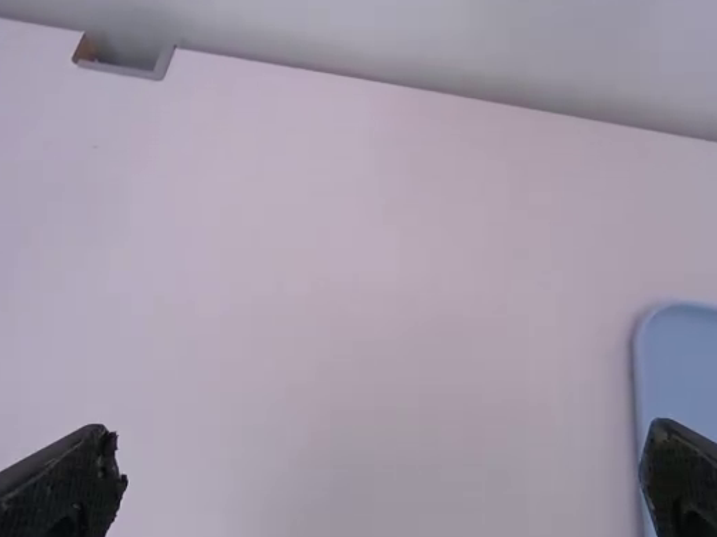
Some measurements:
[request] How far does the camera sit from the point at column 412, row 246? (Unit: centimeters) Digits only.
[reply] 34.3
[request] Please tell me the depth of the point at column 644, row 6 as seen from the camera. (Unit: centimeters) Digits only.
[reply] 32.8
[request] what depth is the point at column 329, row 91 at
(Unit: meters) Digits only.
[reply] 0.385
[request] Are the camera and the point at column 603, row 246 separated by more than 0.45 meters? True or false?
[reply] false
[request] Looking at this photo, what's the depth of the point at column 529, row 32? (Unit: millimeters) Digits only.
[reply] 360
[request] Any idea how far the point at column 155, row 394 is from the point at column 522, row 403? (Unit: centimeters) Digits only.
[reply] 20.5
